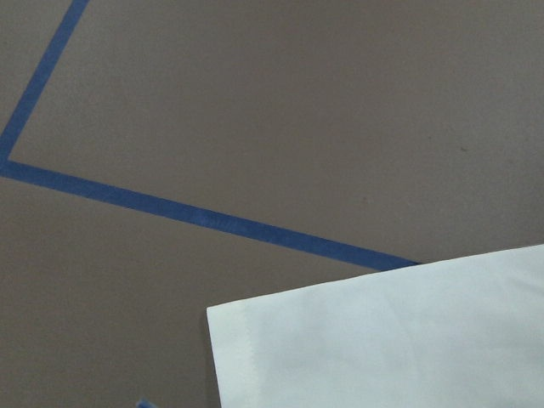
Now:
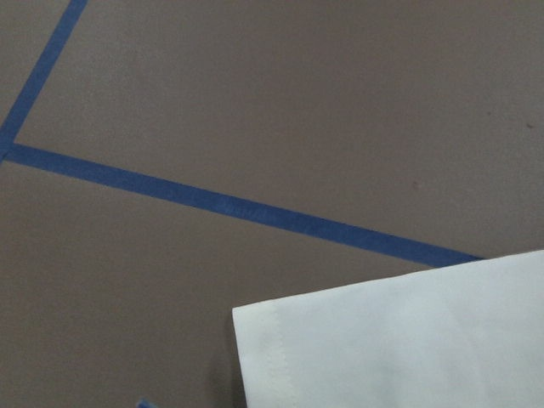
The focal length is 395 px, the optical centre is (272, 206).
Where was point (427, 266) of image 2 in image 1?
[373, 270]
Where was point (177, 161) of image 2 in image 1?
[158, 178]
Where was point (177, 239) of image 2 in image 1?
[158, 247]
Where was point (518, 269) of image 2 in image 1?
[449, 272]
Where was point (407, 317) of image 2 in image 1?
[355, 313]
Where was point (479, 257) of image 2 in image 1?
[417, 262]
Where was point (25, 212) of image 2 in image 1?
[20, 223]
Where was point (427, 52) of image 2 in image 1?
[379, 82]
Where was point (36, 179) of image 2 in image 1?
[30, 194]
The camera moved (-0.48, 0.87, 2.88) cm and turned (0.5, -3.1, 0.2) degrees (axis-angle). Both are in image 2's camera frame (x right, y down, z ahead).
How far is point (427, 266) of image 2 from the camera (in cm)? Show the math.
Match in image 1: (373, 270)
Lens distortion: small
With the camera's turn undone = (373, 270) rotated by (-0.5, 3.1, -0.2) degrees = (397, 274)
Disparity in x = 397 − 427 = -30 px
Pixels from centre = 397 − 272 = 125 px
Depth = (focal length × move right − pixels from centre × move ahead) / disparity = (395 × (-0.48) − 125 × 2.88) / (-30) = (-189.6 − 360) / (-30) = -549.6 / (-30) = 18.3 cm
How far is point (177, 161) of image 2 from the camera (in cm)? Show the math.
Match in image 1: (158, 178)
Lens distortion: small
With the camera's turn undone = (158, 178) rotated by (-0.5, 3.1, -0.2) degrees = (181, 182)
Disparity in y = 182 − 161 = 21 px
Pixels from centre = 182 − 206 = -24 px
Depth = (focal length × move down − pixels from centre × move ahead) / disparity = (395 × 0.87 − (-24) × 2.88) / 21 = (343.65 − (-69.12)) / 21 = 412.77 / 21 = 19.7 cm
